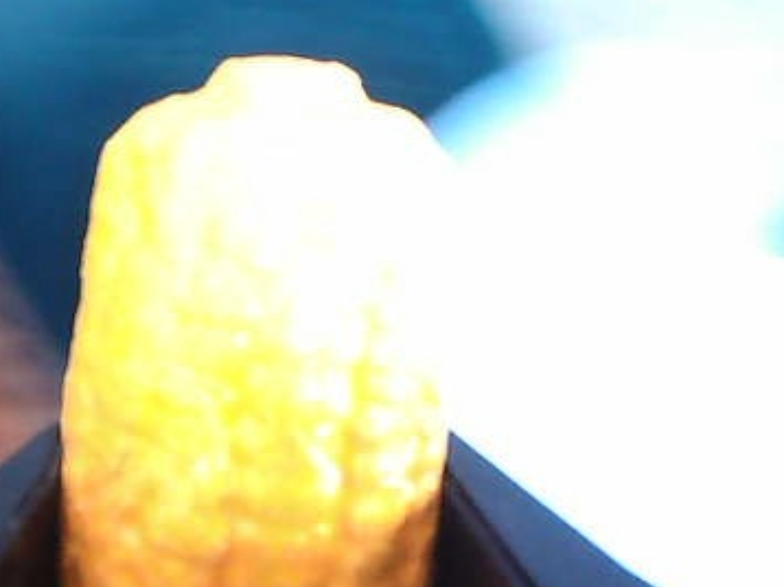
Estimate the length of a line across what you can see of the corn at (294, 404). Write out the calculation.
Real span: about 3.7 cm
Opposite edges: (63, 386), (448, 417)
Span in pixels = sqrt((448 - 63)^2 + (417 - 386)^2) = 386 px
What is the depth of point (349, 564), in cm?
8.6
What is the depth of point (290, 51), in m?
0.36
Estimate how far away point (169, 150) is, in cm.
9.4
